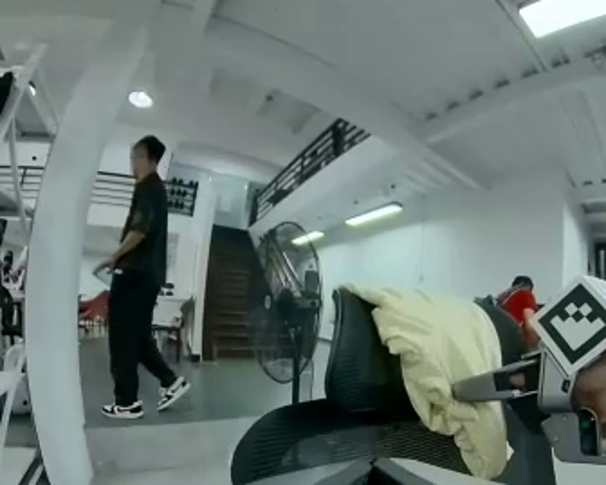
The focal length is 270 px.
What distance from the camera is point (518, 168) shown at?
2624mm

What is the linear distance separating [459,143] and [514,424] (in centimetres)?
297.6

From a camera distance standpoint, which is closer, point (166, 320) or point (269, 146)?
point (166, 320)

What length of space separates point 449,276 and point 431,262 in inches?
14.79

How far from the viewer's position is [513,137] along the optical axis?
2.232 metres

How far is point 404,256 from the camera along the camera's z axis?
392.7cm

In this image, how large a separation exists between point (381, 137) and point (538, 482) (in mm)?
2697

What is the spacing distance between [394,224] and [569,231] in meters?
2.560

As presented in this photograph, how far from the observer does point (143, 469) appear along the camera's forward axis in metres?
1.258

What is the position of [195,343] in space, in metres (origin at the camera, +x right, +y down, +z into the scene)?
(-1.357, 1.159, 3.192)

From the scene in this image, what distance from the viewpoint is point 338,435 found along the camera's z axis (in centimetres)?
22.8

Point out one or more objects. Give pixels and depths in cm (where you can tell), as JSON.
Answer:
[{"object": "garment", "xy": [439, 374], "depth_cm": 24.0}, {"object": "person", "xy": [141, 282]}, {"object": "floor fan", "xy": [280, 300]}]

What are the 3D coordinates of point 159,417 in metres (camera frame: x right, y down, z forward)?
(-1.009, 1.056, 1.514)

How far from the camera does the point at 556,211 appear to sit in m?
2.143

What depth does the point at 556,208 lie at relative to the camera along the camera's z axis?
2154mm

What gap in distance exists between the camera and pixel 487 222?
9.336 ft

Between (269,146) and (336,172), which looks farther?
(269,146)

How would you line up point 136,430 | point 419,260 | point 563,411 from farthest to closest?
1. point 419,260
2. point 136,430
3. point 563,411
